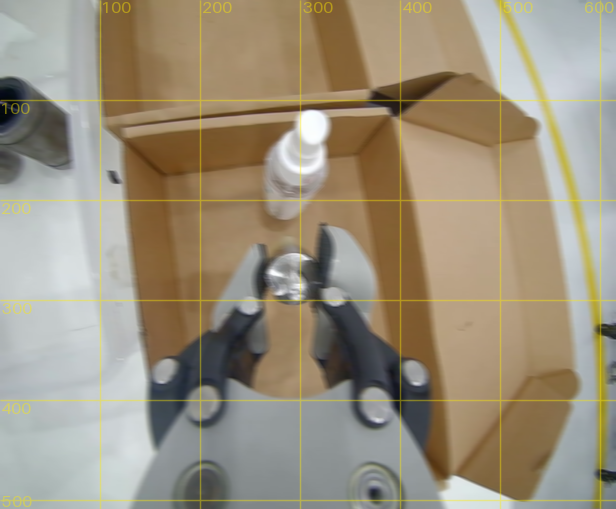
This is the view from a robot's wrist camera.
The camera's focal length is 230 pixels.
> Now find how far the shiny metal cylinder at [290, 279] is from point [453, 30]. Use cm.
around 45 cm
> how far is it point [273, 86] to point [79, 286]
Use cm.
around 28 cm
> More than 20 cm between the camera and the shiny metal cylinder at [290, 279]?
no
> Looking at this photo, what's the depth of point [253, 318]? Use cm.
around 8 cm
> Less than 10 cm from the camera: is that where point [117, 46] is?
no
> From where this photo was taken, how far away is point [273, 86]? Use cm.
around 25 cm
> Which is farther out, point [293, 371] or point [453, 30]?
point [453, 30]
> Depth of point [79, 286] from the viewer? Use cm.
around 21 cm
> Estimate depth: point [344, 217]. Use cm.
around 25 cm
